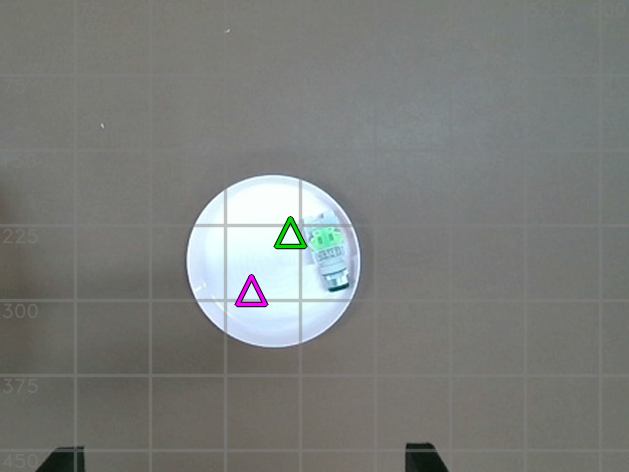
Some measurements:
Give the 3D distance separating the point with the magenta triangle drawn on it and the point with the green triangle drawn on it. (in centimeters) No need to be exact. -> That's roughly 8 centimetres.
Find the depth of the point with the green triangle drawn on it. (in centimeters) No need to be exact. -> Close to 58 centimetres.
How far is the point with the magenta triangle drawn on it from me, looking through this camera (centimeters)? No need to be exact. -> The depth is 59 centimetres.
